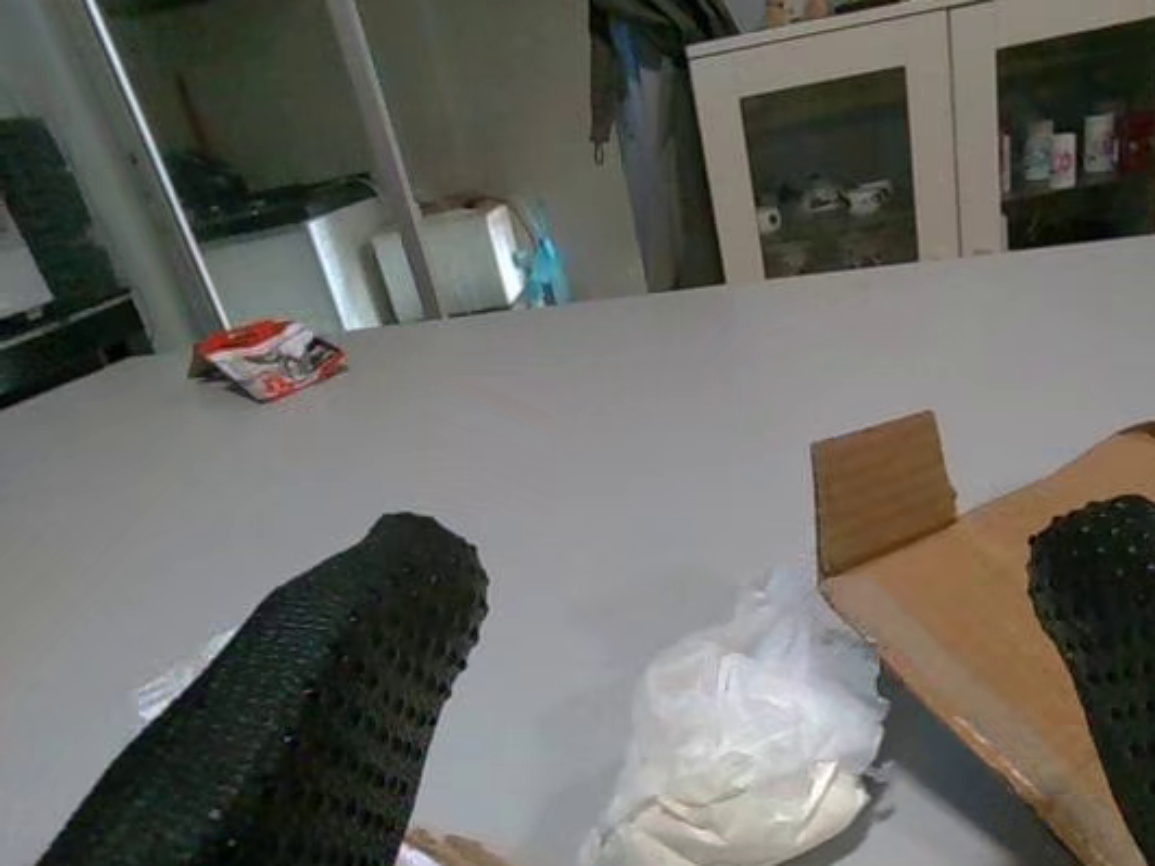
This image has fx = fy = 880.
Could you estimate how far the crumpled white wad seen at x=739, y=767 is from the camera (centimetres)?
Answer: Estimated at 16.0 centimetres.
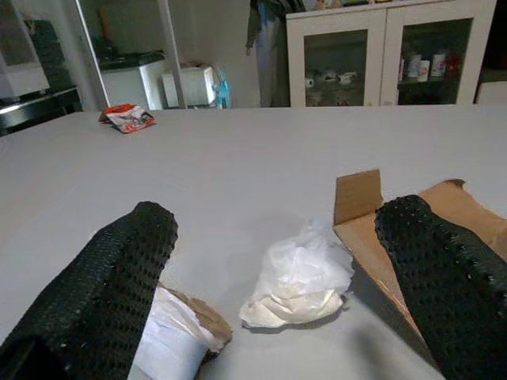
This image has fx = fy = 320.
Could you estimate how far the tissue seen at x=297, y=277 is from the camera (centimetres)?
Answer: Estimated at 16.9 centimetres.
